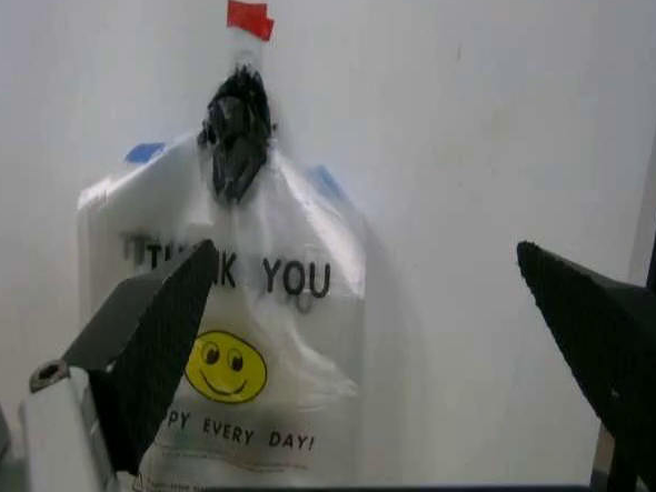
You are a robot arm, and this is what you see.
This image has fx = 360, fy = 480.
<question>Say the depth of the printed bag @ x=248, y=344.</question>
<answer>0.432 meters.</answer>
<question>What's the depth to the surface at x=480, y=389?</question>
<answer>0.467 meters.</answer>
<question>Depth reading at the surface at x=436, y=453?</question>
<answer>0.476 meters.</answer>
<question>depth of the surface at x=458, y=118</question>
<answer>0.443 meters.</answer>
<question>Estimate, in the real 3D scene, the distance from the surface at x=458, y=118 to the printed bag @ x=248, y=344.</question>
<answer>0.328 meters.</answer>
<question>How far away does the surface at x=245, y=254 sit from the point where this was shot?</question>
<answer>0.432 meters.</answer>
